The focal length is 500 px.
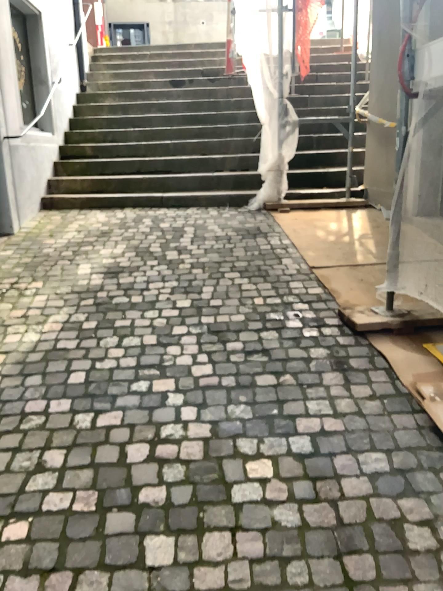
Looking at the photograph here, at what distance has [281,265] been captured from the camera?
11.3 ft

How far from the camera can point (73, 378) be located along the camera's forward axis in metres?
2.26

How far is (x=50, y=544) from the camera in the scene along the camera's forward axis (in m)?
1.48

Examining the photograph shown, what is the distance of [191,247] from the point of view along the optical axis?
3.83 m

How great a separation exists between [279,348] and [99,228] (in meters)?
2.47

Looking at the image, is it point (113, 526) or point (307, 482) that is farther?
point (307, 482)

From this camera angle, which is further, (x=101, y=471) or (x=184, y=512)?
(x=101, y=471)

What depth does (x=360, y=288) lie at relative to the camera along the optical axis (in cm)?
303

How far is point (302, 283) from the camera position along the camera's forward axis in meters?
3.15

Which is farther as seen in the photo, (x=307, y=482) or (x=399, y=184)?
(x=399, y=184)

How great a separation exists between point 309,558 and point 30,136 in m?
4.40

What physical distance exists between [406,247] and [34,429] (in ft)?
5.99

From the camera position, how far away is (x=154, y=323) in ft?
8.94

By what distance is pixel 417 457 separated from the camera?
5.73 ft

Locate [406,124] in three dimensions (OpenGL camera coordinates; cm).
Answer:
(85, 75, -228)

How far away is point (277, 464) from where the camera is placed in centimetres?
174

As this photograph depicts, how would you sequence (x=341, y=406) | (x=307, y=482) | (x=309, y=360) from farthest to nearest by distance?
(x=309, y=360), (x=341, y=406), (x=307, y=482)

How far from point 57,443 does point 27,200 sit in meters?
3.23

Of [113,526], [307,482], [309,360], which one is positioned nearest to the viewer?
[113,526]

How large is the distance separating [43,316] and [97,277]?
58cm

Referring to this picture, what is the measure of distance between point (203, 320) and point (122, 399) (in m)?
0.76

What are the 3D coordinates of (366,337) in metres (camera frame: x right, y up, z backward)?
(0.74, -0.24, -2.53)

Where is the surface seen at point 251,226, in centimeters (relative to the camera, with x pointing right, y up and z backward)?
(27, 54, -427)
